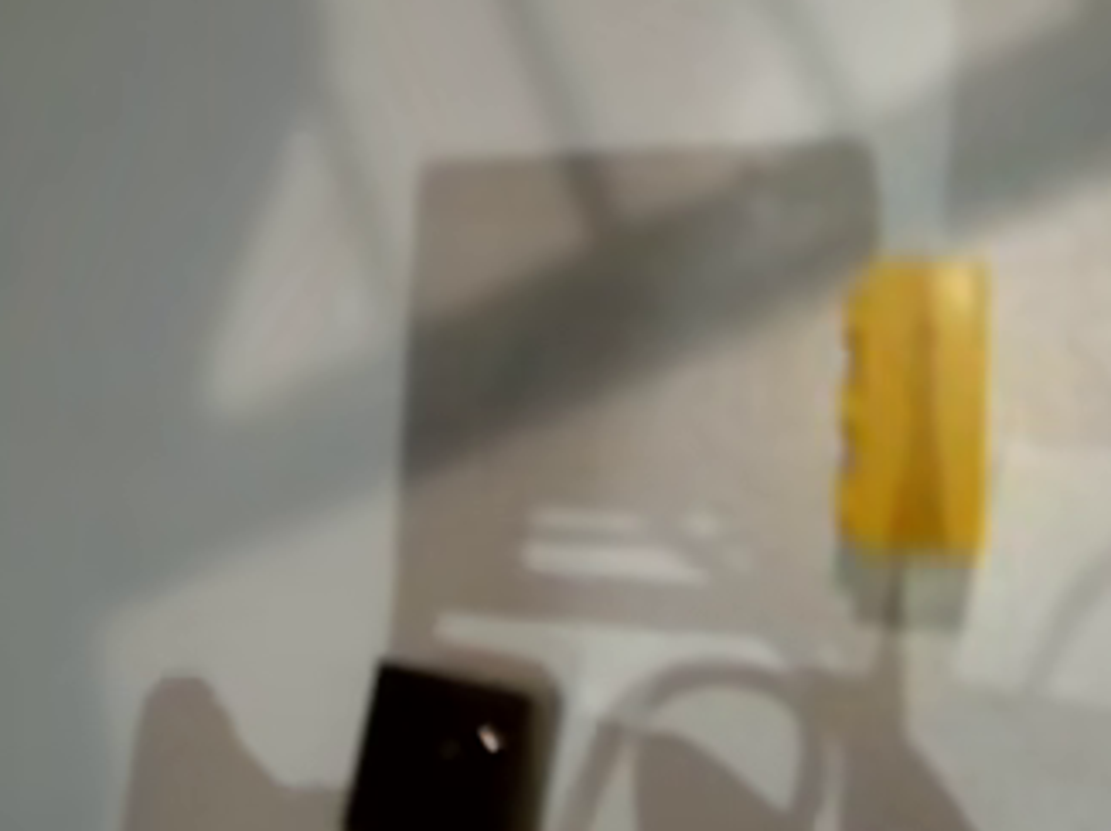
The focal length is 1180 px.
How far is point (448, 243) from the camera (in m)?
0.133
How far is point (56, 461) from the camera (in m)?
0.145
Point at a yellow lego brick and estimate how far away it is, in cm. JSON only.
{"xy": [942, 458], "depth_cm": 10.0}
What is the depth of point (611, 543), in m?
0.120
